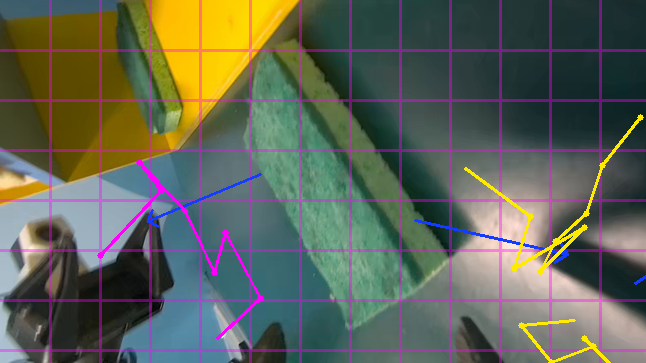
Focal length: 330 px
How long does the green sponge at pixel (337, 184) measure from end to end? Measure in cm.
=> The span of the green sponge at pixel (337, 184) along its longest direction is 11.4 centimetres.
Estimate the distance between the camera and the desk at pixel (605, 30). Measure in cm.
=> The camera sees the desk at pixel (605, 30) at a depth of 7.1 centimetres.
